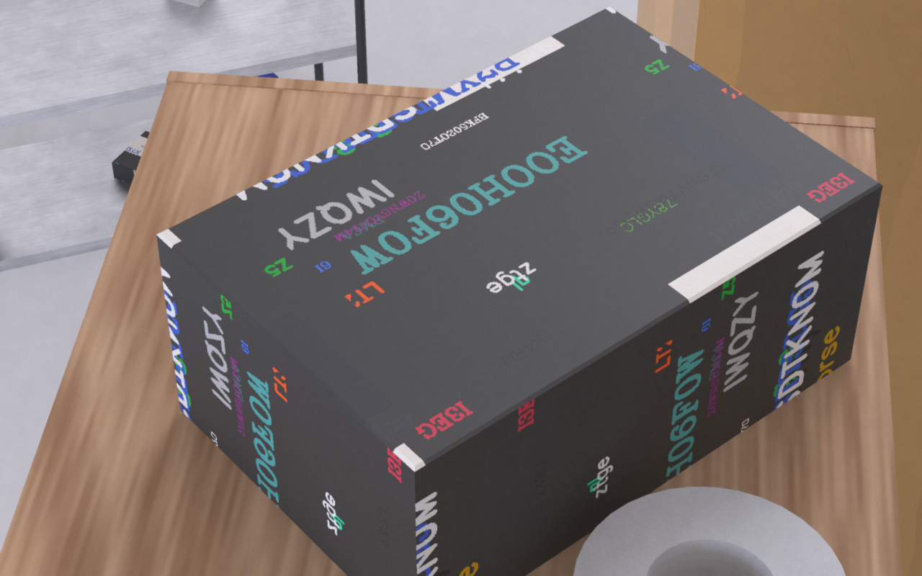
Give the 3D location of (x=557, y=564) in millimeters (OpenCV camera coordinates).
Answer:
(25, 70, 514)

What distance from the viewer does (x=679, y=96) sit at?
550 mm

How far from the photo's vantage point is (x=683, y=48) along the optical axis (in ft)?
4.473

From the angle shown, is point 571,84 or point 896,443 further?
point 896,443

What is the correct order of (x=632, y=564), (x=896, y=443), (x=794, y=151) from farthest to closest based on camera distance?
(x=896, y=443)
(x=794, y=151)
(x=632, y=564)

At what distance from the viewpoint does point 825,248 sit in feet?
1.712

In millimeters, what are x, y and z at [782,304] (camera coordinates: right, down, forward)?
(83, 4, 523)

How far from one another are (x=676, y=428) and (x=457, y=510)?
3.02 inches

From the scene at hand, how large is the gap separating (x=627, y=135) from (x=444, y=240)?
0.211ft

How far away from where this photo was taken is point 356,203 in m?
0.517

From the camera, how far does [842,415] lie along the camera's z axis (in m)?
0.553

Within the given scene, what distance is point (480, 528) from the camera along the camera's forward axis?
483 mm

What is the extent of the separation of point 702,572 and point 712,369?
0.052 metres

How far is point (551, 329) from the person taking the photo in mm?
483

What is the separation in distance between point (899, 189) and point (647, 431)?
855mm

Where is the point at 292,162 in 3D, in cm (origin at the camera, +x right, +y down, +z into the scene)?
(-5.3, -3.9, 63.2)

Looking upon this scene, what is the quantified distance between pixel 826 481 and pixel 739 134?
95mm

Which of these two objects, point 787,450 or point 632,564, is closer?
point 632,564

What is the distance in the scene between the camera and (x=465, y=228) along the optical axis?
51.0 cm

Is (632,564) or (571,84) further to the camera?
(571,84)

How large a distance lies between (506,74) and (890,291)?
2.888 feet

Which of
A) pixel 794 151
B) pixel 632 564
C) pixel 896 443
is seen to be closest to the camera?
pixel 632 564

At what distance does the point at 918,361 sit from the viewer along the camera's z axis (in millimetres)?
1433
